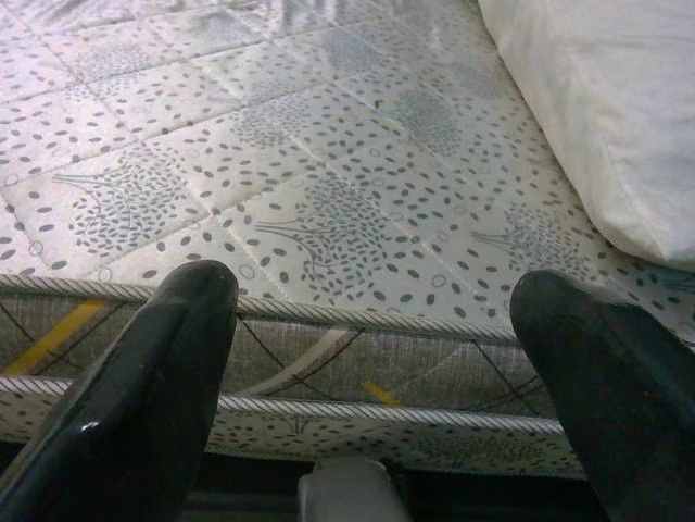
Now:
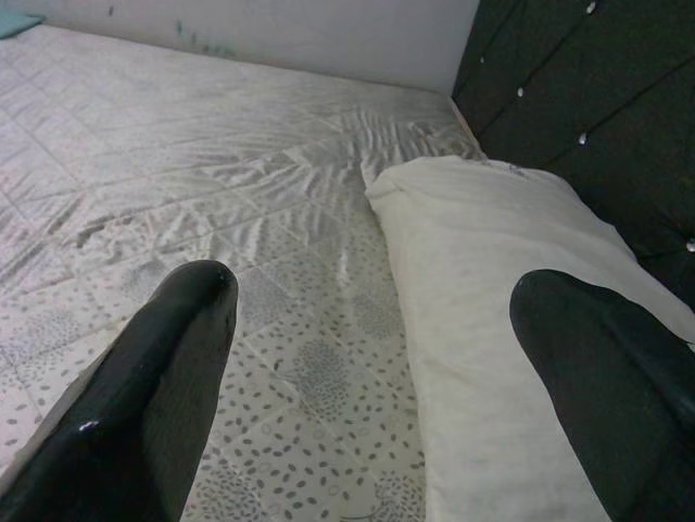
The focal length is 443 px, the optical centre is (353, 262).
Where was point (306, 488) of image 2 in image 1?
[429, 204]
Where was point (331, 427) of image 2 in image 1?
[447, 161]
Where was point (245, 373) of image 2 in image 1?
[343, 107]
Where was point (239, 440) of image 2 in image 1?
[346, 159]
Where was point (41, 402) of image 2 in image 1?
[120, 112]
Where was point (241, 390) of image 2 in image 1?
[340, 120]
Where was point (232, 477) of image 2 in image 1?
[344, 187]
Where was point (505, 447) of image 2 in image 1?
out of view
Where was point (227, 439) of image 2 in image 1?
[332, 156]
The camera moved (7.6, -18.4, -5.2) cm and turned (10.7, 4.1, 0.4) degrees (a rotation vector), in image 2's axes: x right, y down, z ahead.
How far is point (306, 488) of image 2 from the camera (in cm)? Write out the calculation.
In image 1: (429, 204)
Lens distortion: small
With the camera's turn undone = (429, 204) rotated by (-10.7, -4.1, -0.4) degrees = (396, 287)
Parallax in y = 287 - 488 = -201 px
Pixels from centre = 287 - 262 = 25 px
Depth = (focal length · move down - pixels from centre · move ahead) / parallax = (443 · (-18.4) - 25 · (-5.2)) / (-201) = (-8151.2 - (-130)) / (-201) = -8021.2 / (-201) = 39.9 cm
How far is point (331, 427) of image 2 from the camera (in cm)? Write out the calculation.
In image 1: (447, 161)
Lens distortion: small
With the camera's turn undone = (447, 161) rotated by (-10.7, -4.1, -0.4) degrees = (412, 246)
Parallax in y = 246 - 427 = -181 px
Pixels from centre = 246 - 262 = -16 px
Depth = (focal length · move down - pixels from centre · move ahead) / parallax = (443 · (-18.4) - (-16) · (-5.2)) / (-181) = (-8151.2 - 83.2) / (-181) = -8234.4 / (-181) = 45.5 cm
